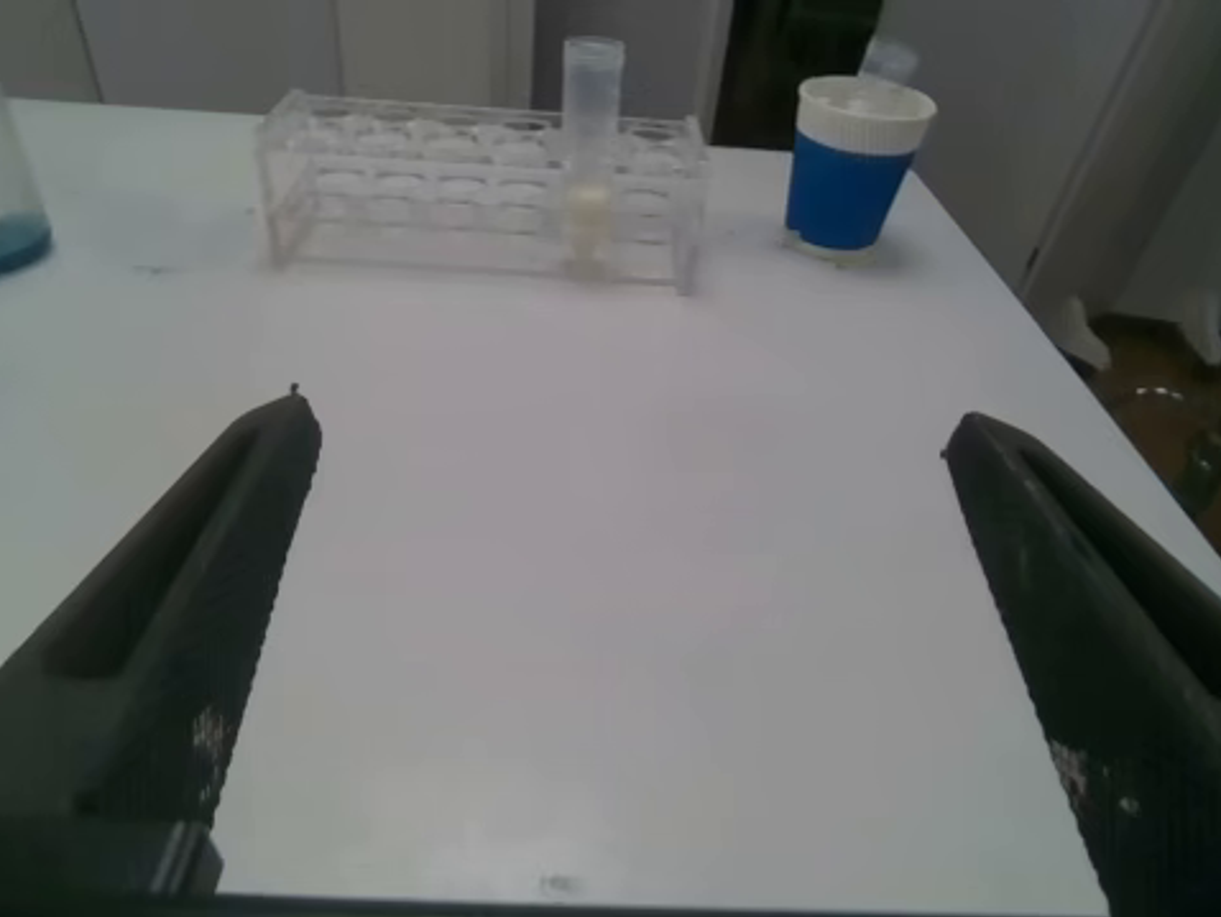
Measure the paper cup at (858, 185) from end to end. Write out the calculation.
Physical size ≈ 10.3 cm
Endpoints: (850, 257), (870, 79)
Apparent size = sqrt((870 - 850)^2 + (257 - 79)^2) = 179 px
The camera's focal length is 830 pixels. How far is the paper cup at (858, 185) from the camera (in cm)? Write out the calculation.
Distance = focal length * physical size / apparent size = 830 * 10.3 / 179 = 47.8 cm
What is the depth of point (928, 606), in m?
0.300
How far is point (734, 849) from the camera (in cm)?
22.8
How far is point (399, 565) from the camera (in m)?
0.301
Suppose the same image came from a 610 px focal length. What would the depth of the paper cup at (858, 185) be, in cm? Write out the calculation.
Distance = focal length * physical size / apparent size = 610 * 10.3 / 179 = 35.1 cm
